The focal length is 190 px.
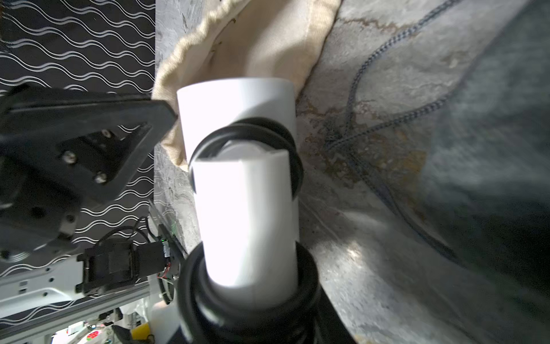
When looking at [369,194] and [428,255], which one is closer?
[428,255]

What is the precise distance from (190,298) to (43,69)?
29.76 inches

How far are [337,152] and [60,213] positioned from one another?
0.180 m

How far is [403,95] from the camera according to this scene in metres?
0.098

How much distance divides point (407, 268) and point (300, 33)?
159 millimetres

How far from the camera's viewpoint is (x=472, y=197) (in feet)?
0.263

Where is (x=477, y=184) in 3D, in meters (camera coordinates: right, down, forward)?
(0.088, 0.006, 0.079)

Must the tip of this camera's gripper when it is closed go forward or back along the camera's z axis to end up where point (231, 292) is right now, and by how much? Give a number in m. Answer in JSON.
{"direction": "back", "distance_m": 0.036}

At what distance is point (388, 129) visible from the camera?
0.342ft

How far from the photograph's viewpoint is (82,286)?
0.317 meters

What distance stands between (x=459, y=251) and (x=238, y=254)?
0.315ft

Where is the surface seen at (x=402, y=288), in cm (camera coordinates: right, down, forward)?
(7.2, 5.8, 10.0)

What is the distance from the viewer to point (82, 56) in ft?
1.754

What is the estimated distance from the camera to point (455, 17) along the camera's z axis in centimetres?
8.3

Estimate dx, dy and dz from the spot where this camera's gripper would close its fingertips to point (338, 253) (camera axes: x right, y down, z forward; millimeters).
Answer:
(48, 2, 33)

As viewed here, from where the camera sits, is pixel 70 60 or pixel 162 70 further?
pixel 70 60

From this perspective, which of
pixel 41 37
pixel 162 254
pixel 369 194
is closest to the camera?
pixel 369 194

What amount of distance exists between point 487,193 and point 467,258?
0.027 m

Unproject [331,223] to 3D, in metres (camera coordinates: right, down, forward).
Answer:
(0.044, 0.035, 0.132)

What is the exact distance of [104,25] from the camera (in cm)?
55.6

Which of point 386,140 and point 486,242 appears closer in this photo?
point 486,242

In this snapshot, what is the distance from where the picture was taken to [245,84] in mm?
68

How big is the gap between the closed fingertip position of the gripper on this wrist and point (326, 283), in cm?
6.3

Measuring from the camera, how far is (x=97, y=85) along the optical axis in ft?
1.842

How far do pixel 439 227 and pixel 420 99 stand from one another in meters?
0.057

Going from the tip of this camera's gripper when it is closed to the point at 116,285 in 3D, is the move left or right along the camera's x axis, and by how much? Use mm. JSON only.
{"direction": "left", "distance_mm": 270}

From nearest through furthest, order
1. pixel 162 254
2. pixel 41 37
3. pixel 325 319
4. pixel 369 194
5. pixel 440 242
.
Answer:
pixel 325 319, pixel 440 242, pixel 369 194, pixel 162 254, pixel 41 37
